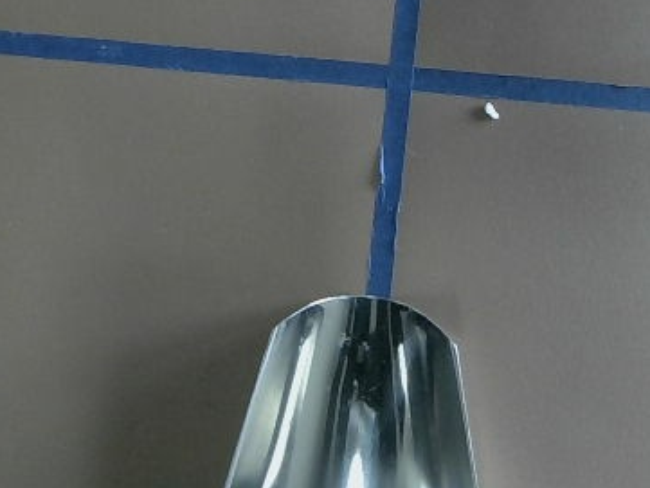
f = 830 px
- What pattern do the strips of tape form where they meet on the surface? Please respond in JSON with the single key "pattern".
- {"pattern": "cross"}
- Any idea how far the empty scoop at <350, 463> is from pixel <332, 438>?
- Estimated: 0.011 m.
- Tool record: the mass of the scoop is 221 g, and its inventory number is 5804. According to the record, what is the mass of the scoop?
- The recorded mass of the scoop is 221 g.
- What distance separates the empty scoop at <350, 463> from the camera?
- It's 0.312 m away.
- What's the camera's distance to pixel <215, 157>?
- Roughly 0.340 m from the viewpoint.
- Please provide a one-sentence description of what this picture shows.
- A shiny metal scoop extends from the bottom of the view over a brownish-grey surface marked with crossing strips of blue tape, with a small white piece of material lying near the tape.
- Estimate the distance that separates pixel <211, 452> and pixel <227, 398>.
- Close to 0.022 m.
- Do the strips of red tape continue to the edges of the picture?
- The strips of tape are blue rather than red, and they do reach the edges of the picture.
